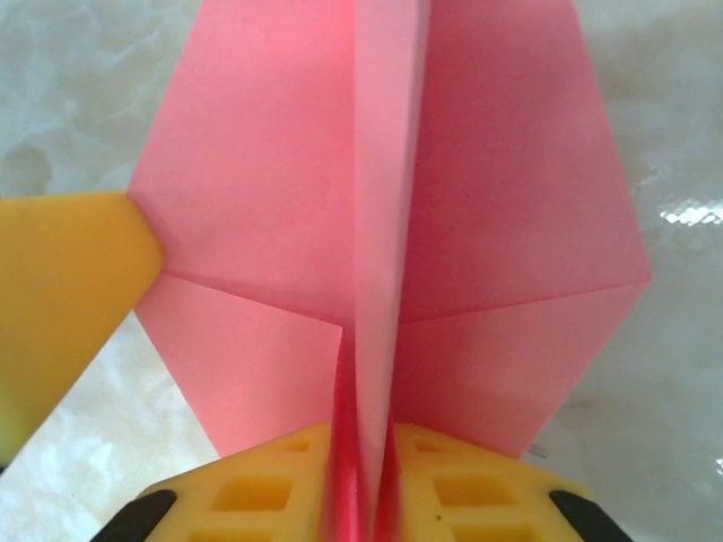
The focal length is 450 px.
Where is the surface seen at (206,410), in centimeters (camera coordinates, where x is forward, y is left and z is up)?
(12.5, 4.4, -3.8)

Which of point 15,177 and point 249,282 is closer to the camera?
point 249,282

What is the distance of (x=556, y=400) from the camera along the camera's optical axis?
8.8cm

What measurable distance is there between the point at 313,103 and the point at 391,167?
2.4 cm

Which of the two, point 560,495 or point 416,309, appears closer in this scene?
point 560,495

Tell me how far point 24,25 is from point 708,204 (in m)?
0.176

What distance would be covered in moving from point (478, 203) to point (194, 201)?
2.79 inches

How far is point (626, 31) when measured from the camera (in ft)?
0.245

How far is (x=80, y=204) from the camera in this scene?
97mm

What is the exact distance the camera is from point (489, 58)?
82 mm

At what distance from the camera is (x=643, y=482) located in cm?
8.5

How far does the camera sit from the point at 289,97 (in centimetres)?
9.9

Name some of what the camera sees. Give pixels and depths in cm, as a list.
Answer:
- pink paper [261,182]: 10.5 cm

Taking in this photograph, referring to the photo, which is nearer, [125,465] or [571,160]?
[571,160]

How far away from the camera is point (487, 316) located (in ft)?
0.296

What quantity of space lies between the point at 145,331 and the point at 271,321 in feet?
0.151

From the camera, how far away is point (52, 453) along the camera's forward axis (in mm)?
158

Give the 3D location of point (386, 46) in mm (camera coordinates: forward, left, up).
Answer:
(88, -5, 46)
